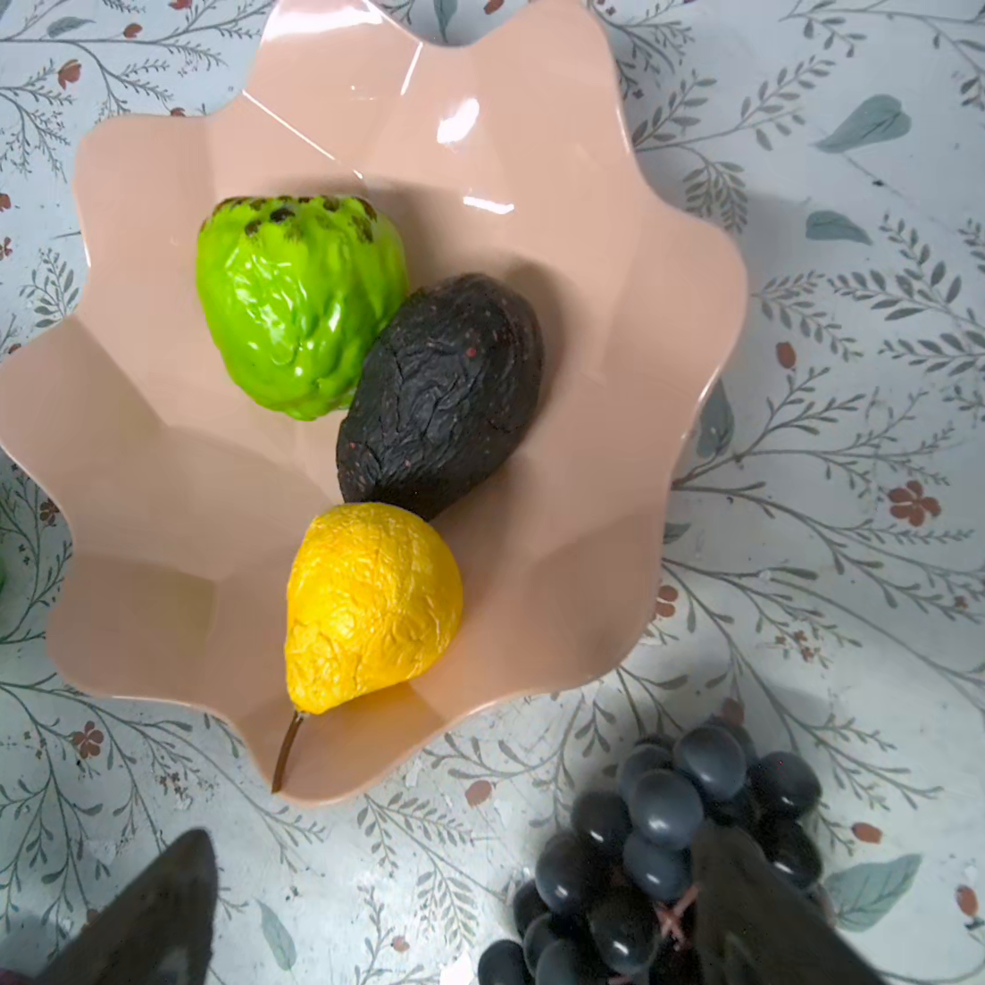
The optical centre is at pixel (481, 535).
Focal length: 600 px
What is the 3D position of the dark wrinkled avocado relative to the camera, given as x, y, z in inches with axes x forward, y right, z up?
(7.5, -0.2, 1.5)
